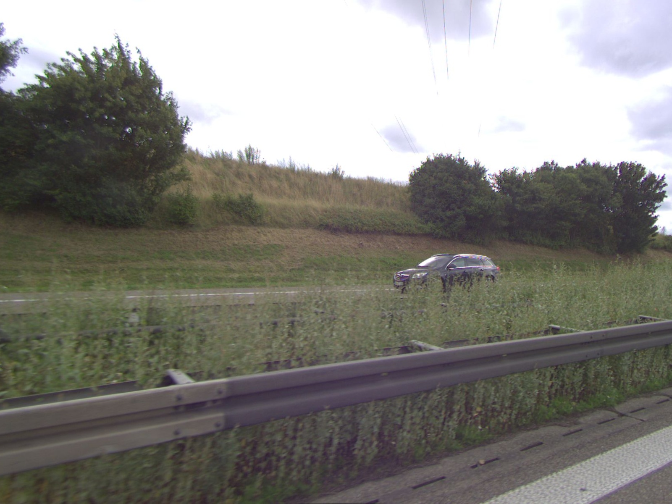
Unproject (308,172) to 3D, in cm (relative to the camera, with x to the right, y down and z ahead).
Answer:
(-221, -615, 3333)

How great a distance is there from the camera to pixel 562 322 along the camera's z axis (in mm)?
4424

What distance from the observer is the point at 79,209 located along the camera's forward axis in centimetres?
1781

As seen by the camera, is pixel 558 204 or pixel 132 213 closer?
pixel 132 213

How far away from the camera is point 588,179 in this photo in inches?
1421

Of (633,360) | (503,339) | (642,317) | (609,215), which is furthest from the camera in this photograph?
(609,215)

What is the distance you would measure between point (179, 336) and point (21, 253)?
15.6 meters

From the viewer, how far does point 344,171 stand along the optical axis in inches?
1388

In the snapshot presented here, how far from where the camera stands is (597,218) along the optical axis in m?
37.8

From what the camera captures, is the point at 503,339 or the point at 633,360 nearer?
the point at 503,339

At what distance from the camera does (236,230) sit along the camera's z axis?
21.4 metres

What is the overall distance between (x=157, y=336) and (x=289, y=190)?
86.3 feet

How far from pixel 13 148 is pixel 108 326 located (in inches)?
805

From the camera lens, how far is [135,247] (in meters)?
17.8

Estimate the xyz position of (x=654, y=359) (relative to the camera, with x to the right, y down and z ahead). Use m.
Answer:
(4.06, 1.31, 5.19)

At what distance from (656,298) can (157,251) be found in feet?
57.2

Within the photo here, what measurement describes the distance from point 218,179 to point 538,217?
85.3 ft

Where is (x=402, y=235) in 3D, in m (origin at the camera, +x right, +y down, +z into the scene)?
(4.43, -1.03, 27.41)

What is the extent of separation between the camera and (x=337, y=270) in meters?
21.5

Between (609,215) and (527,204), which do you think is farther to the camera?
(609,215)

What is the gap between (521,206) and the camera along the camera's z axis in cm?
3246

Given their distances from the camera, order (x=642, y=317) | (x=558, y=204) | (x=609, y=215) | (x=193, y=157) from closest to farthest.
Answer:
(x=642, y=317) < (x=193, y=157) < (x=558, y=204) < (x=609, y=215)

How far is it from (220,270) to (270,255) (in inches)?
112
